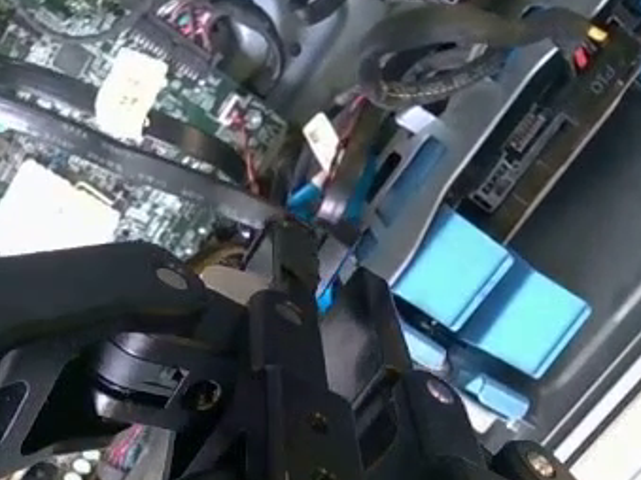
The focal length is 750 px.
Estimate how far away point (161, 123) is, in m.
0.19
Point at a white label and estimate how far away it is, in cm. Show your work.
Location: (137, 78)
Opposite edges: (104, 83), (153, 105)
Span in pixels = √((153 − 104)² + (105 − 83)²) = 54 px
True span ≈ 1.3 cm
Distance from the camera = focal length × true span / span in pixels = 750 × 1.3 / 54 = 18.1 cm
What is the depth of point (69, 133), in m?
0.16
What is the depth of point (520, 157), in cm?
19.4
